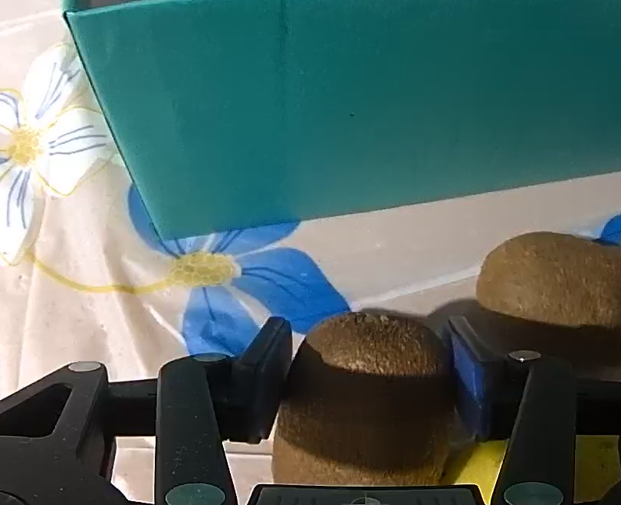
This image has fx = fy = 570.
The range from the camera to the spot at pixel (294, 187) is 192 mm.
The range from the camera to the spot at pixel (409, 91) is 154 mm.
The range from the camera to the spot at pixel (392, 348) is 127 mm.
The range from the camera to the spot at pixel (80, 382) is 93 mm.
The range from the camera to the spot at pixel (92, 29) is 117 mm.
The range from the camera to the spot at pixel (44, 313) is 197 mm.
